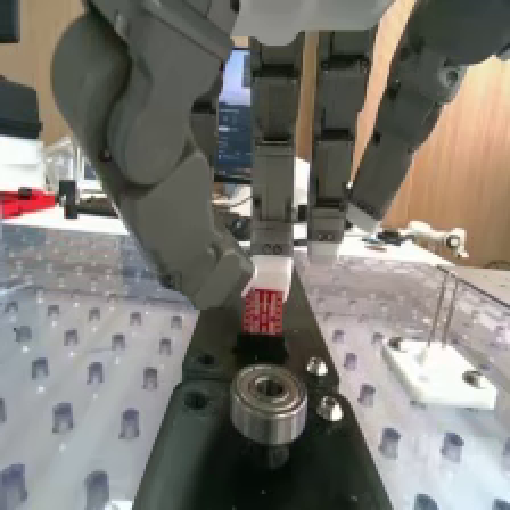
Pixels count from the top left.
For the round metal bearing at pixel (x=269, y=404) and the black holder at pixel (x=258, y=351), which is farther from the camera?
the black holder
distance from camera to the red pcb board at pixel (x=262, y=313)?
~15.5 cm
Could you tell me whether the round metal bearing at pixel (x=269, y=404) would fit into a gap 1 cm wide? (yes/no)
no
